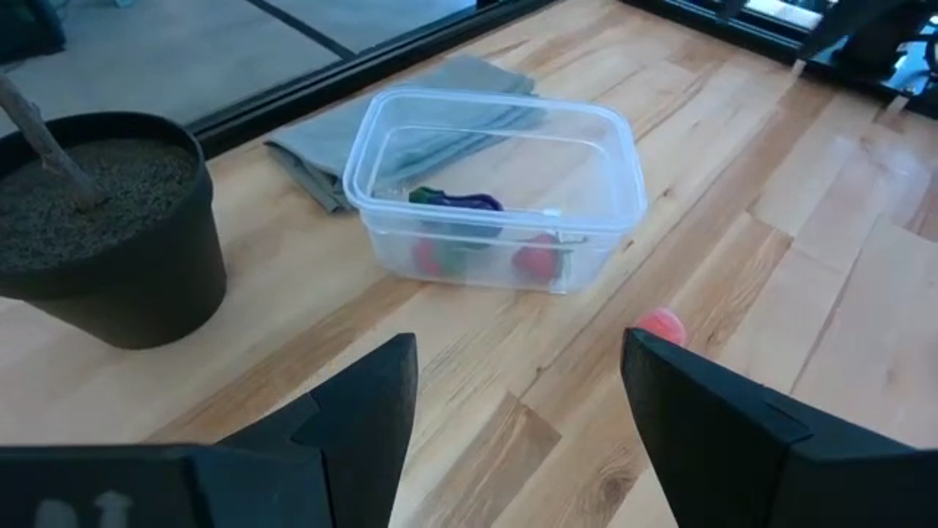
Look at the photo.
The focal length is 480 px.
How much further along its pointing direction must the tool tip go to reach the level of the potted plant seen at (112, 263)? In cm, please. Roughly 11.0 centimetres ahead of the tips.
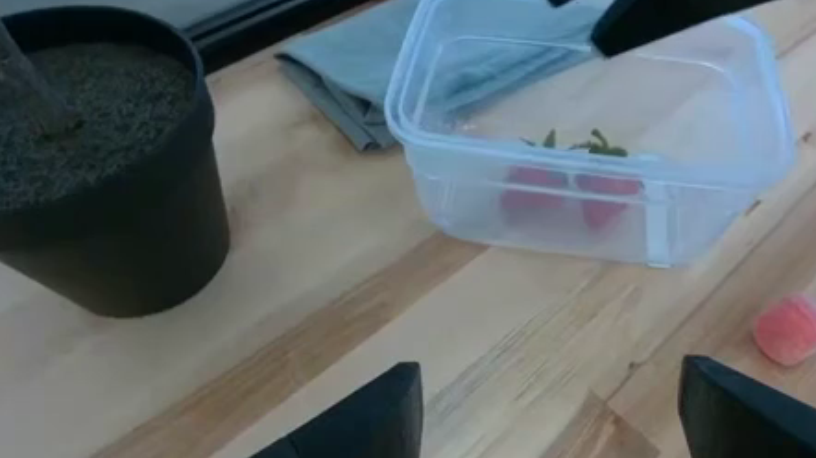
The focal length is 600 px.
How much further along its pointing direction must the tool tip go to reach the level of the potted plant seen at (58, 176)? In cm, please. Roughly 13.0 centimetres ahead of the tips.
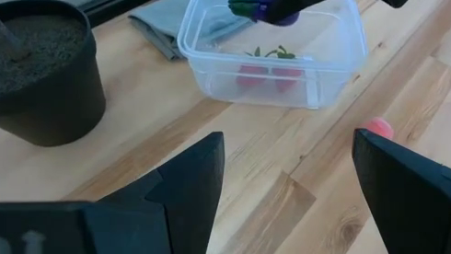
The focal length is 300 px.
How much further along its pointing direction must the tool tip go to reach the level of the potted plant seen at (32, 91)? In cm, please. Roughly 11.0 centimetres ahead of the tips.
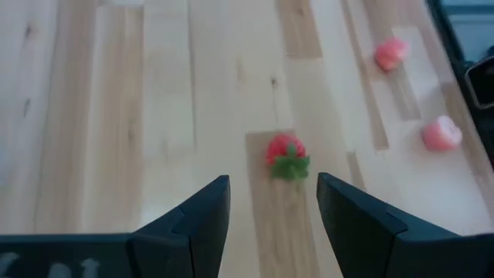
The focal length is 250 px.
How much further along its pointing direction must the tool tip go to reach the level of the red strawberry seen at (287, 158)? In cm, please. Roughly 7.7 centimetres ahead of the tips.
